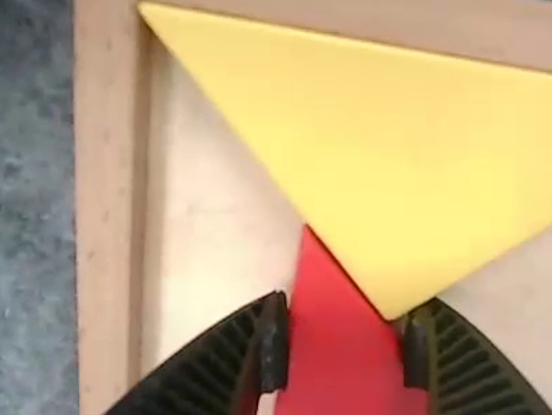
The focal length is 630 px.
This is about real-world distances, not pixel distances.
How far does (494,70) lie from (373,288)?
4.5cm

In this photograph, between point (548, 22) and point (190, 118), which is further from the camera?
point (190, 118)

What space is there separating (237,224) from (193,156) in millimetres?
16

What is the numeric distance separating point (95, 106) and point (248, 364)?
0.051 m

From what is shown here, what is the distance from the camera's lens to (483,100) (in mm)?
102

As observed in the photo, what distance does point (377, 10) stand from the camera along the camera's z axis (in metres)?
0.100

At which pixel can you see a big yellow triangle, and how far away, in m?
(434, 167), 0.108 m

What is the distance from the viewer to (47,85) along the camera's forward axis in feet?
0.383

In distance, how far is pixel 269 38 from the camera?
0.335ft

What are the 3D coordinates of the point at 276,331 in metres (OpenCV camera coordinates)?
(0.000, 0.022, 0.111)

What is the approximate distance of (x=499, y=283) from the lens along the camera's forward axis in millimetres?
124

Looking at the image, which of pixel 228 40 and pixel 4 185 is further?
pixel 4 185

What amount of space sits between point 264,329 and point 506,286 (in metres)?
0.051

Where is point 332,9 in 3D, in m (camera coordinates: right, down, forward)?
(0.009, -0.032, 0.100)

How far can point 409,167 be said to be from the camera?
0.108 m

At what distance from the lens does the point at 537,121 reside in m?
0.103

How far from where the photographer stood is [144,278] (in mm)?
132

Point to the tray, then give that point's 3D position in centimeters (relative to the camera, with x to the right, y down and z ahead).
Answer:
[108,160], at (-3.0, -0.8, 11.5)
